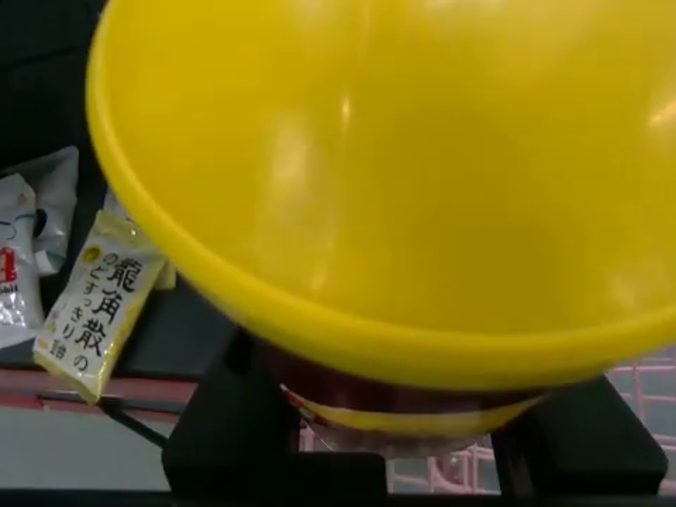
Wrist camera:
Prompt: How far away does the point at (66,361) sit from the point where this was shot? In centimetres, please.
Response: Approximately 51.4 centimetres.

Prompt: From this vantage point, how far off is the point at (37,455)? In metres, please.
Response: Around 1.127 metres.

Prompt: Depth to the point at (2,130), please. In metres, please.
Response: Around 0.601 metres.

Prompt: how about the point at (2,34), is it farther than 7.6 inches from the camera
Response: yep

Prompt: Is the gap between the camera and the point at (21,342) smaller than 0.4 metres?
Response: nope

